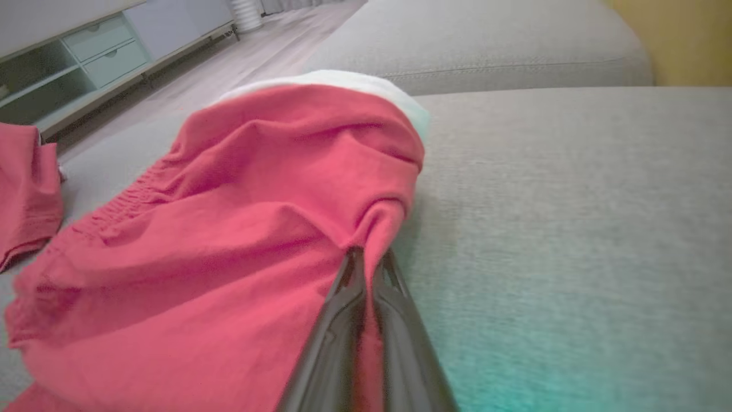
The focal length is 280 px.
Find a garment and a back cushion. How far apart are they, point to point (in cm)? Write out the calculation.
Garment: pixel (228, 240), depth ≈ 10.9 cm
Back cushion: pixel (486, 45), depth ≈ 38.2 cm
Difference across the image ≈ 33.8 cm
Depth difference = 38.2 - 10.9 = 27.3 cm
Straight-line distance = √(difference across the image² + depth difference²) = √(33.8² + 27.3²) = 43.4 cm
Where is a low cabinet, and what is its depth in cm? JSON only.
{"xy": [85, 52], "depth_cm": 152.9}
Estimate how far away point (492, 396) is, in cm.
8.5
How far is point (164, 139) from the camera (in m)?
0.306
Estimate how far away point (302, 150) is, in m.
0.119
